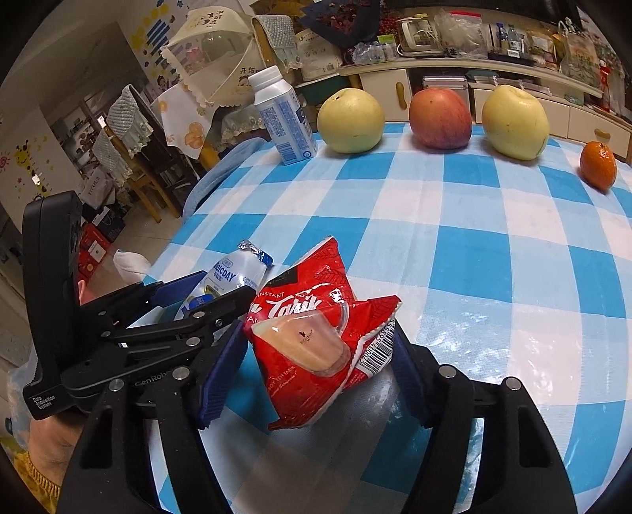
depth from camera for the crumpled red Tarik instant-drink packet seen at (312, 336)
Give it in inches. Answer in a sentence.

The distance between the lens and the crumpled red Tarik instant-drink packet seen at (312, 336) is 3.9 in.

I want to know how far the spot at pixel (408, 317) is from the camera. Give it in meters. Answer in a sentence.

The estimated depth of the spot at pixel (408, 317) from the camera is 0.130 m.

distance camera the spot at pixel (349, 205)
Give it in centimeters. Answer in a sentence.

Relative to the camera, the spot at pixel (349, 205) sits at a depth of 21.0 cm.

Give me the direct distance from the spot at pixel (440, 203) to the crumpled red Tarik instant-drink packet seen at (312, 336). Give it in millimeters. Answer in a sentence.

The distance from the spot at pixel (440, 203) to the crumpled red Tarik instant-drink packet seen at (312, 336) is 149 mm.

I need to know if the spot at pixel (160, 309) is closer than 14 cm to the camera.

No.

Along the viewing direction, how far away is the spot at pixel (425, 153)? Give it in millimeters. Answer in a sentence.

The spot at pixel (425, 153) is at a depth of 227 mm.

